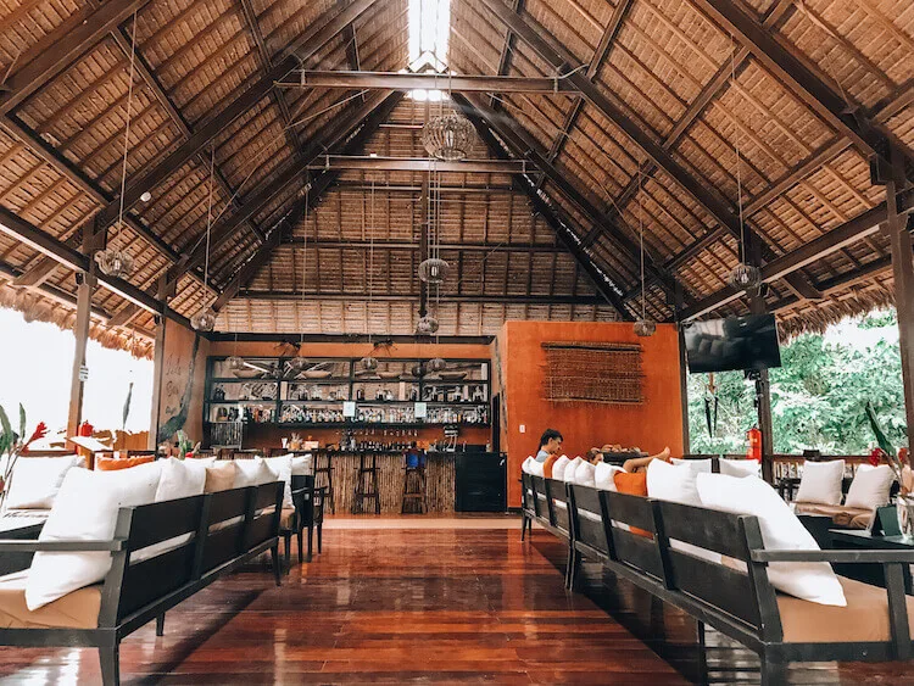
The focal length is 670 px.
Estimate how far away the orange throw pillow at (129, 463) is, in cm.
387.9
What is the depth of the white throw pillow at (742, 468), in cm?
445.3
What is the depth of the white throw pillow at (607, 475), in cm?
396.7
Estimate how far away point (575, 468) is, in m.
4.75
